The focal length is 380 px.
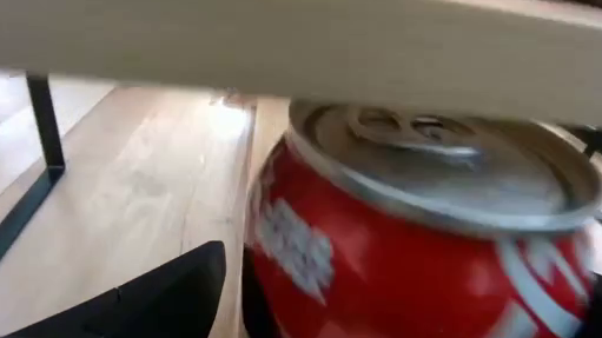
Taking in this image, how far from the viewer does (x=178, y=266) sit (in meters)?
0.087

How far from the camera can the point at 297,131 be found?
67mm

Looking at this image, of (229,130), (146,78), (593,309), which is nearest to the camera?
(146,78)

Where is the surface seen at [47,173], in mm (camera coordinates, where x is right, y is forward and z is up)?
(-157, 245, -3)

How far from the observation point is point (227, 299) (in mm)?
178

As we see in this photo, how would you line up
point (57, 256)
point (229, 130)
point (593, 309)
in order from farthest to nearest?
point (229, 130) → point (57, 256) → point (593, 309)

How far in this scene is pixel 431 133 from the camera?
0.073 metres

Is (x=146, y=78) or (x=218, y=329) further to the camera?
(x=218, y=329)

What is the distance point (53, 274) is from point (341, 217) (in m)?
0.174

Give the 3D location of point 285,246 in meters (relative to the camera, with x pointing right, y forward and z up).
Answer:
(-0.002, 0.063, -0.013)

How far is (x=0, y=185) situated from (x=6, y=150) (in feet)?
0.146

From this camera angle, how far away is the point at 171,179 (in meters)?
0.258

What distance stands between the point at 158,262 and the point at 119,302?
131 millimetres

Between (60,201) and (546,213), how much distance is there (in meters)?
0.242

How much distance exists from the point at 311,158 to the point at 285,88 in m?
0.024

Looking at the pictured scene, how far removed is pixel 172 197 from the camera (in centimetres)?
24.1

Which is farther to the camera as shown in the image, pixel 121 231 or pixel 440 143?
pixel 121 231

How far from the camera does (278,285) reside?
0.064 metres

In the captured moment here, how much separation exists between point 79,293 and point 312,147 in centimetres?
15.8

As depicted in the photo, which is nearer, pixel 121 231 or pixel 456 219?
pixel 456 219

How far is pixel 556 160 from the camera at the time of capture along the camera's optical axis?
7.3 centimetres

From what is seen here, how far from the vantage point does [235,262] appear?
0.654ft

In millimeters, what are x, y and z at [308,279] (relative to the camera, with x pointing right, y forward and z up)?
(1, 60, -18)
